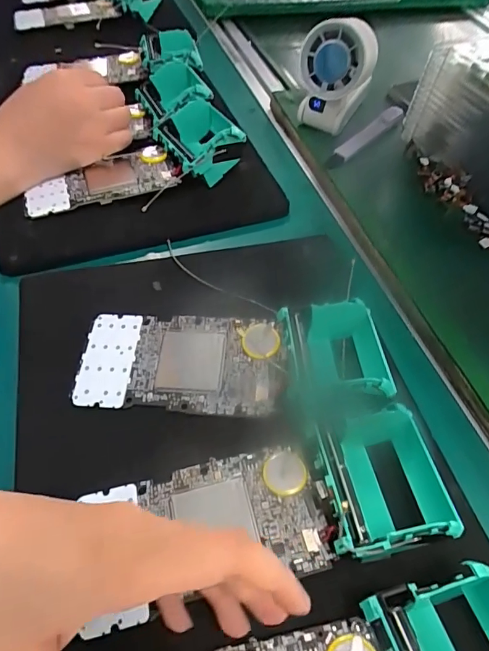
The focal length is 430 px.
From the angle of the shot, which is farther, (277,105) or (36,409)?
(277,105)

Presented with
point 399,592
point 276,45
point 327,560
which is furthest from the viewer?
point 276,45

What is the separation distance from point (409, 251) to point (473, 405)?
0.146 m

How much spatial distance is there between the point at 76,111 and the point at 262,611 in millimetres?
401

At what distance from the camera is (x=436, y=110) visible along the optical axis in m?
0.423

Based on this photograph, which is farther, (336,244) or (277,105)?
(277,105)

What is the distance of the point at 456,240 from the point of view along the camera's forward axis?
1.234ft

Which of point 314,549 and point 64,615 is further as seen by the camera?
point 314,549

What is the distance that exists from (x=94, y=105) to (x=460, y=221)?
0.339 metres

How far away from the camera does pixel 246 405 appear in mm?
260

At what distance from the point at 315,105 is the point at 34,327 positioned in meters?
0.336

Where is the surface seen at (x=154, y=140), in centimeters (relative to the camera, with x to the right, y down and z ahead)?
(-8.6, -17.7, 41.5)

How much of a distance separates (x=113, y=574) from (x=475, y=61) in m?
0.461

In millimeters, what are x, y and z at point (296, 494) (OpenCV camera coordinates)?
(28, 92, 236)

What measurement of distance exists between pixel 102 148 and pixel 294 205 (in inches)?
7.08

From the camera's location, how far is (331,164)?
41.7 centimetres

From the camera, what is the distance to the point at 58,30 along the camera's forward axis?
0.606 metres

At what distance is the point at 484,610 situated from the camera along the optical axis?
0.686ft

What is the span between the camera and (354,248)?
0.374 metres

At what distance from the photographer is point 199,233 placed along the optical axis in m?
0.377

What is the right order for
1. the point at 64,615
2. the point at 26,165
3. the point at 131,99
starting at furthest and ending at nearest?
1. the point at 131,99
2. the point at 26,165
3. the point at 64,615

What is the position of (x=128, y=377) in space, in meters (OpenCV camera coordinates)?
(-0.074, 0.033, 0.275)

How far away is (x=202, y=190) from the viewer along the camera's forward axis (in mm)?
400
